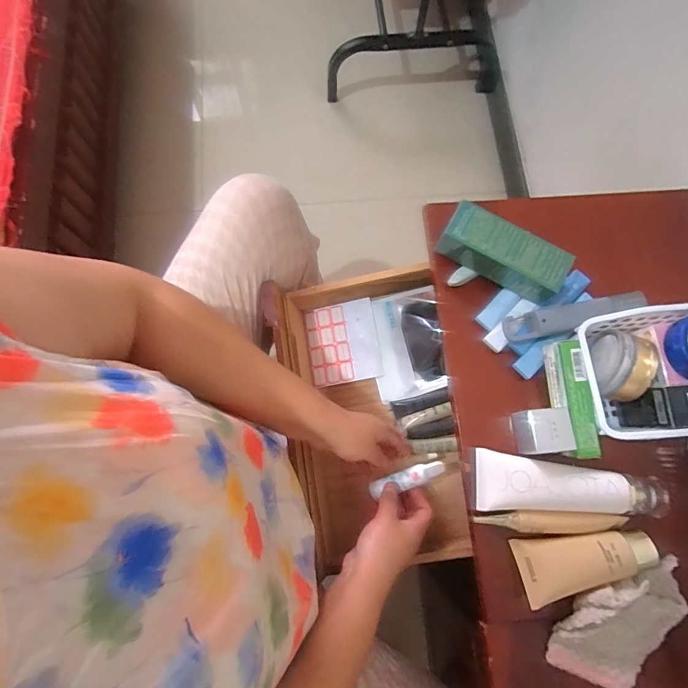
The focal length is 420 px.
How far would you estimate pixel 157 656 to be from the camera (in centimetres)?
23.0

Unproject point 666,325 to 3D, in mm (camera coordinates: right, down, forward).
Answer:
(334, -19, 434)

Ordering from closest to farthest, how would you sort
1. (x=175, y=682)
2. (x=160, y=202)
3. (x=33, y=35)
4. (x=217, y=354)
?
1. (x=175, y=682)
2. (x=217, y=354)
3. (x=33, y=35)
4. (x=160, y=202)

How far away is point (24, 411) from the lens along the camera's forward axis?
0.218 metres

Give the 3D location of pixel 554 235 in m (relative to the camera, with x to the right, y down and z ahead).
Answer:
(0.262, -0.136, 0.524)

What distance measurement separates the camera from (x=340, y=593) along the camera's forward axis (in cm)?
40.8

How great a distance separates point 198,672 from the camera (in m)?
0.236

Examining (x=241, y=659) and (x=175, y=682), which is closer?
(x=175, y=682)

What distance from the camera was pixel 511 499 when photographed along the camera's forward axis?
41.7 centimetres

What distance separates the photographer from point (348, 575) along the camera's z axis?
41.9 centimetres

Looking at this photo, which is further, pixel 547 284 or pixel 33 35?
pixel 33 35

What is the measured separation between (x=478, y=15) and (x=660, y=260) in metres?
1.170

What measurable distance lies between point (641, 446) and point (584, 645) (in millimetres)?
239

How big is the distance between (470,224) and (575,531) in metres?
0.331

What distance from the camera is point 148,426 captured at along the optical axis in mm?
270

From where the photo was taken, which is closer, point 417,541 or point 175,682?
point 175,682

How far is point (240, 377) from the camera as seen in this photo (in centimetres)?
40.7

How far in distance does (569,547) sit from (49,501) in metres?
0.432

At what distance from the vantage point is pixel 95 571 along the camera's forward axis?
224 millimetres

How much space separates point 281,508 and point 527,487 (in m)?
0.246

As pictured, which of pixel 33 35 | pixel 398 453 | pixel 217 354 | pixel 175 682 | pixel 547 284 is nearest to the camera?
pixel 175 682

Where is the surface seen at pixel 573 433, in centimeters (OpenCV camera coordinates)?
(22.8, 8.9, 41.7)

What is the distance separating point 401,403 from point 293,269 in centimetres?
24.6
